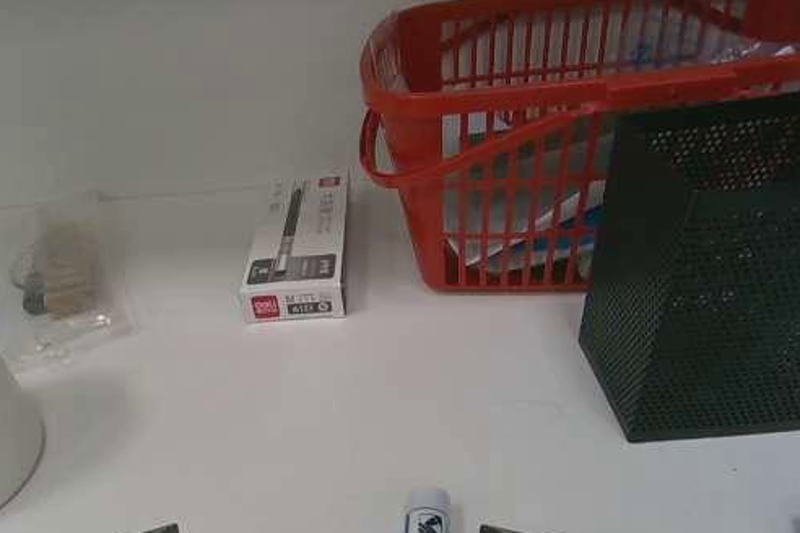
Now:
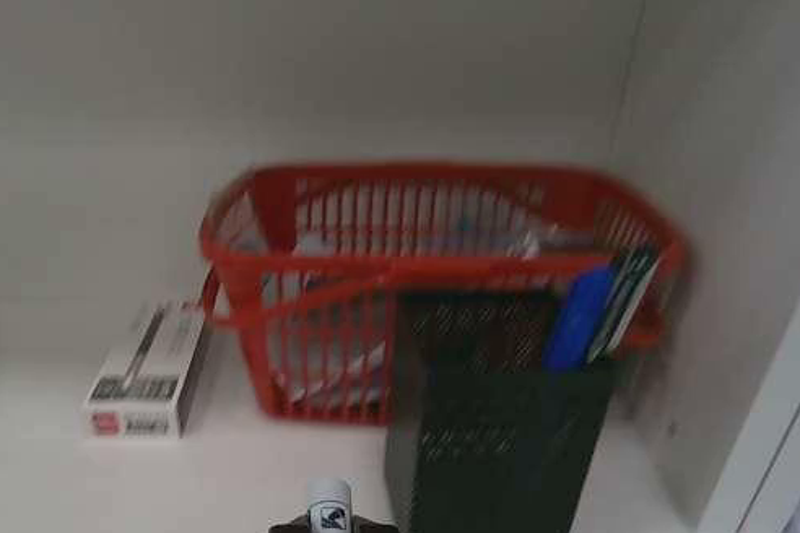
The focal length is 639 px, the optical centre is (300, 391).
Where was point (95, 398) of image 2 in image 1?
[251, 281]
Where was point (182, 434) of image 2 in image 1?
[346, 313]
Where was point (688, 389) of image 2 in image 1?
out of view
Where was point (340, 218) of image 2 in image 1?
[492, 63]
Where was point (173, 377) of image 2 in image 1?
[329, 253]
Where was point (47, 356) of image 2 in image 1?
[186, 249]
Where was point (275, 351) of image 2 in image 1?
[450, 212]
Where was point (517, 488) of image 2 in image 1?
[780, 333]
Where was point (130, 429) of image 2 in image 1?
[292, 311]
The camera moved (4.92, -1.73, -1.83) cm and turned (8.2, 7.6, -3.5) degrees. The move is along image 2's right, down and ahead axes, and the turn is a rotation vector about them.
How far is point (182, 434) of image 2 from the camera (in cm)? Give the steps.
In image 1: (346, 313)
Lens distortion: small
Without the rotation = (346, 313) rotated by (-8.2, -7.6, 3.5) degrees = (263, 405)
Parallax in x = 263 - 182 = 81 px
Pixels from centre = 263 - 300 = -37 px
Depth = (focal length * move right - pixels from centre * move ahead) / parallax = (639 * 4.92 - (-37) * (-1.83)) / 81 = (3143.88 - 67.71) / 81 = 3076.17 / 81 = 38.0 cm
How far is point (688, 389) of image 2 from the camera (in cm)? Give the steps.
In image 1: out of view, so can't triangulate
Depth: about 31.6 cm
